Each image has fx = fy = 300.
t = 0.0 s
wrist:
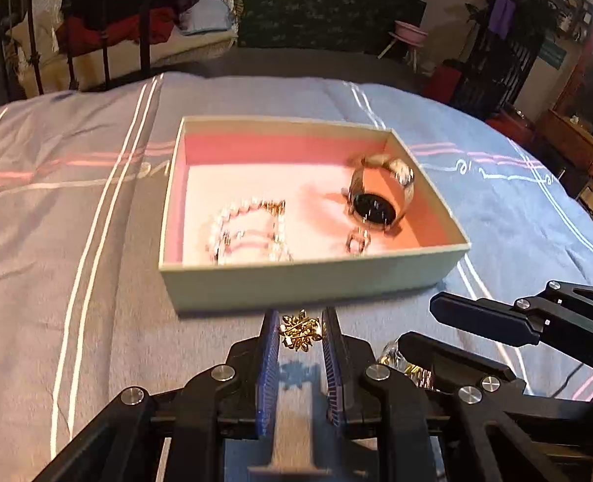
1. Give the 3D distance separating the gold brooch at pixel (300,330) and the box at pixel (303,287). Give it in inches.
Approximately 1.8 in
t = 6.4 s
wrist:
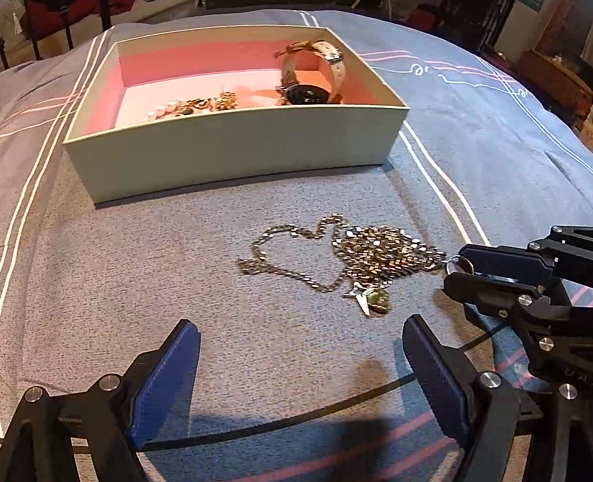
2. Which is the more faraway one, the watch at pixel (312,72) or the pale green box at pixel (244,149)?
The watch
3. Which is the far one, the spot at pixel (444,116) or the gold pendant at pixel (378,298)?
The spot at pixel (444,116)
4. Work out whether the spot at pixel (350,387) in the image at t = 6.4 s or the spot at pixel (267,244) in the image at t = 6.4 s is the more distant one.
The spot at pixel (267,244) in the image at t = 6.4 s
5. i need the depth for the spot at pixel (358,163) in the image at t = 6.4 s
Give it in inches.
Approximately 7.7 in
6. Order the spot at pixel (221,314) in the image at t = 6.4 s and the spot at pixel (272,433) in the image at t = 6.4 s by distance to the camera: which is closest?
The spot at pixel (272,433) in the image at t = 6.4 s
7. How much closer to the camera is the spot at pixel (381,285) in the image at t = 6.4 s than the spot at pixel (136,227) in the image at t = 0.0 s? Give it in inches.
2.6 in
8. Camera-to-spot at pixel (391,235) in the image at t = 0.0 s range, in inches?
Approximately 9.8 in
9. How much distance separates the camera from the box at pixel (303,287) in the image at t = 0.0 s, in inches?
Approximately 6.9 in
